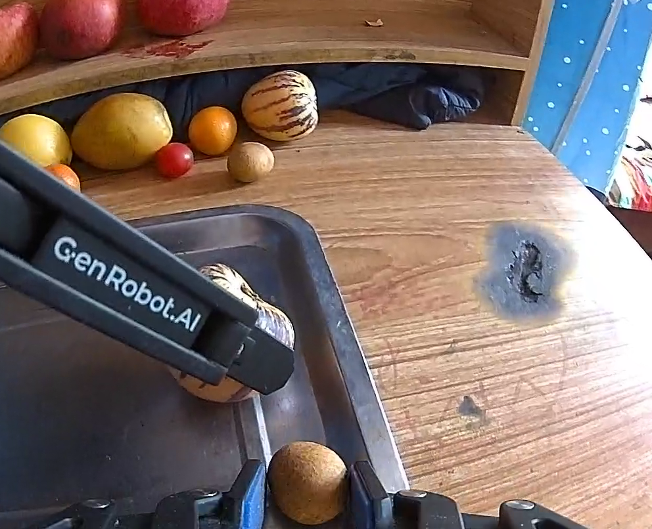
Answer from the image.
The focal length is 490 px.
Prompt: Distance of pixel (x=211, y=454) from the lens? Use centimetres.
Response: 17.1

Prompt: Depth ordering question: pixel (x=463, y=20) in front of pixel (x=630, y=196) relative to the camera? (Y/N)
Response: Y

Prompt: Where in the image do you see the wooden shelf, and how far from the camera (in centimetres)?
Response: (x=369, y=41), 33.5 cm

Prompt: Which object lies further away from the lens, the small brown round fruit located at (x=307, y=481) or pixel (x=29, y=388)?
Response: pixel (x=29, y=388)

